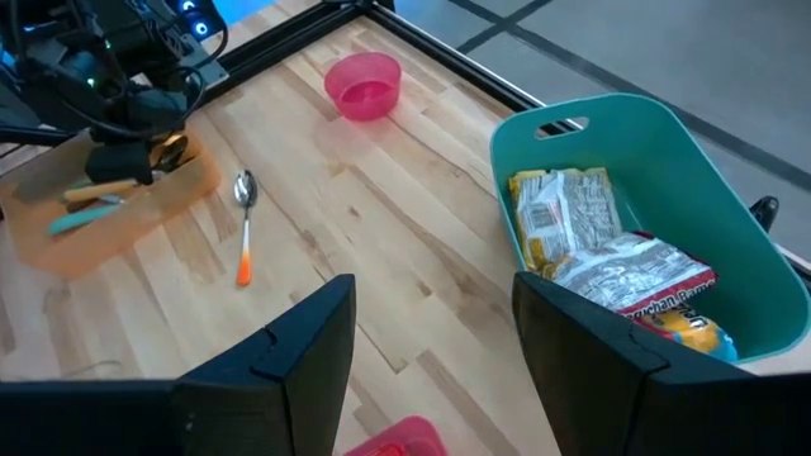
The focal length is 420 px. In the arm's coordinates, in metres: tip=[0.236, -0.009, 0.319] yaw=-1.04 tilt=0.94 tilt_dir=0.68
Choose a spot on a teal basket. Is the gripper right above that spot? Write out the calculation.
Teal basket: at (710, 190)
Going straight down, the gripper lands at: (483, 436)
Error right in the picture ≈ 0.227 m
Error up in the picture ≈ 0.190 m
Picture right, in the arm's axes = (cos(yaw), sin(yaw)) = (cos(-1.04), sin(-1.04)) = (0.506, -0.862)
Picture up, in the arm's axes = (-sin(yaw), cos(yaw)) = (0.862, 0.506)
Move = error right × picture right + error up × picture up = 0.227 × (0.506, -0.862) + 0.190 × (0.862, 0.506) = (0.279, -0.100) m
Goal = tip + move = (0.236, -0.009) + (0.279, -0.100) = (0.515, -0.109) m
Length of the move = √(0.279² + (-0.100)²) = 0.296 m
Lined up (within 0.02 m)? 0.296 ≥ 0.02, so no
